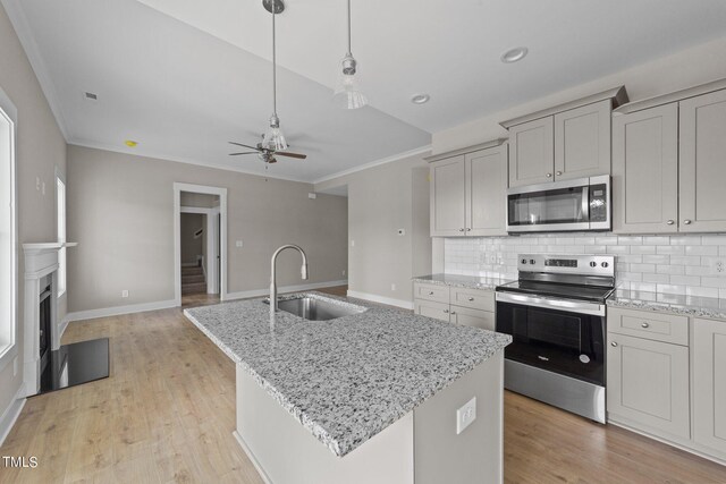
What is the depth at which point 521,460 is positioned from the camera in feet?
5.67

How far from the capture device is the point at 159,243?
5273 mm

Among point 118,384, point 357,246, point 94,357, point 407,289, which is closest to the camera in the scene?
point 118,384

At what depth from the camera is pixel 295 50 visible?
204cm

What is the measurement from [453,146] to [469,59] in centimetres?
130

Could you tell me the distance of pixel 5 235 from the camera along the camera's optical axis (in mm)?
2053

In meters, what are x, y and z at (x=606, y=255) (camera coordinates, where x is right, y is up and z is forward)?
(1.96, -0.11, 2.41)

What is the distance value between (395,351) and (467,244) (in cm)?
254

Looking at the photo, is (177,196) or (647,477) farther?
(177,196)

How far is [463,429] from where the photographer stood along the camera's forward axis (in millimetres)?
1056

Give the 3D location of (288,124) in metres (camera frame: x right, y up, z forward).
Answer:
(-0.95, 1.51, 3.84)

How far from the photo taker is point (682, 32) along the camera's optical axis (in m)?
1.93

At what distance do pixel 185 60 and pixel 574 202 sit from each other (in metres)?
3.37

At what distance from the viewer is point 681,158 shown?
1.95 m

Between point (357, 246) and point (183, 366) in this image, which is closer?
point (183, 366)

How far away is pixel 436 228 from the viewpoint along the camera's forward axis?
339cm

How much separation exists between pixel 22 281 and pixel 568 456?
396cm

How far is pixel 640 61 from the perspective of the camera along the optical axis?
2.24 metres

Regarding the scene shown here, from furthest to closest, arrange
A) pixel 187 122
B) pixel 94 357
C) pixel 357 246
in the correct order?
pixel 357 246 → pixel 187 122 → pixel 94 357

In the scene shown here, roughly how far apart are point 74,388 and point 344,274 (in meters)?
5.91

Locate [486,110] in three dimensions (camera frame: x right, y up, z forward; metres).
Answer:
(1.23, 1.32, 3.00)

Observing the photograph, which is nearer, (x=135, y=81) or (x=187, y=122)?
(x=135, y=81)

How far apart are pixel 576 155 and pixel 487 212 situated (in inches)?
33.0
